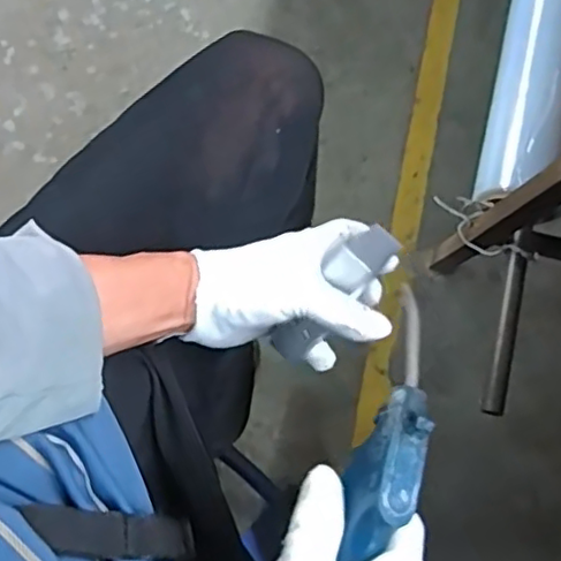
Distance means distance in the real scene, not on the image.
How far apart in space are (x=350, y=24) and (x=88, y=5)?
40.6 cm

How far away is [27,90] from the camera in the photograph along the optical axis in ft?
3.427

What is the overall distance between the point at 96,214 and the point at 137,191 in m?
0.031

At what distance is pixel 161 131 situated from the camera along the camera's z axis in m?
0.473

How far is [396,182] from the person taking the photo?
103.3 centimetres

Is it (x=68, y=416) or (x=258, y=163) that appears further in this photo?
(x=258, y=163)

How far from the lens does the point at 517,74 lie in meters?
0.864

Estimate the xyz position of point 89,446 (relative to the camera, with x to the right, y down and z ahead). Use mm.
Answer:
(-112, 97, 411)

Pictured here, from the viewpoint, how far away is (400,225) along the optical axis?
101.6cm

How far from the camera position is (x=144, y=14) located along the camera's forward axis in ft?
3.472

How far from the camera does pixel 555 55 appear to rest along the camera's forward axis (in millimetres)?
840

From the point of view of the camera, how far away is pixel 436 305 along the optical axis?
0.994m

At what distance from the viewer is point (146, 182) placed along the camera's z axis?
46.1 centimetres

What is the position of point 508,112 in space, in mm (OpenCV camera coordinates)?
(278, -205, 853)

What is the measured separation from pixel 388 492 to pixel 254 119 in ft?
0.861

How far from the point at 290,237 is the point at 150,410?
14.9cm

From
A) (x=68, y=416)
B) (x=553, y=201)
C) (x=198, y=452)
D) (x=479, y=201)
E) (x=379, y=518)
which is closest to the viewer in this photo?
(x=379, y=518)

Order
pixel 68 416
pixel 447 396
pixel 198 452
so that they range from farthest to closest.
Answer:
pixel 447 396
pixel 198 452
pixel 68 416

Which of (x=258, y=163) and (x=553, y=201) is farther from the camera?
(x=553, y=201)

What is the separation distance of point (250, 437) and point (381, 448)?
602 millimetres

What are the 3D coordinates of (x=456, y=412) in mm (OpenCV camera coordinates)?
(238, 179, 958)

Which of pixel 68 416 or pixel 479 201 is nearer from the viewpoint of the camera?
pixel 68 416

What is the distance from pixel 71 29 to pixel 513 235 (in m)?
0.721
